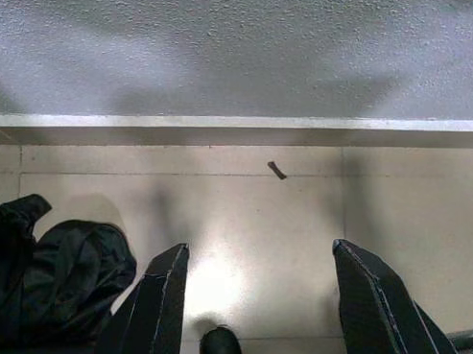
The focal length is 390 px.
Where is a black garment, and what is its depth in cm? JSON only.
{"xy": [8, 289], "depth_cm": 55.8}
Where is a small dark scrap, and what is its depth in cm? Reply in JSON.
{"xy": [271, 165], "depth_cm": 71.0}
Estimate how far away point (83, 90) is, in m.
0.498
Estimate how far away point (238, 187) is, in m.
0.703
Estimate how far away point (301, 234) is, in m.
0.701
